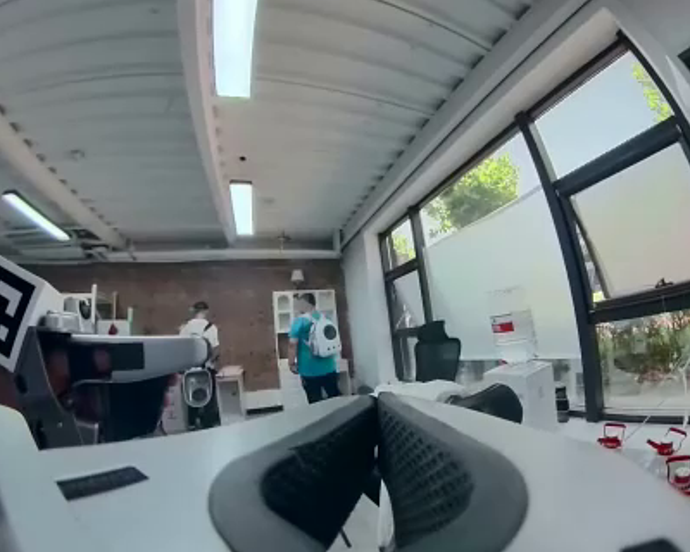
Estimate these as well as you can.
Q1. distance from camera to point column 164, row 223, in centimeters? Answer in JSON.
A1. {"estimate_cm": 396.9}

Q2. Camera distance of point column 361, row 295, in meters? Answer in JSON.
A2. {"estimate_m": 4.713}

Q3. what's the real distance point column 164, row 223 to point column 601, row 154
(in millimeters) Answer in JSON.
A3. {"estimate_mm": 5536}

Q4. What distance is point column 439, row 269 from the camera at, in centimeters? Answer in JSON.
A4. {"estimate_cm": 311.3}

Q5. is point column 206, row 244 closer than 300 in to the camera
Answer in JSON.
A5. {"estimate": true}

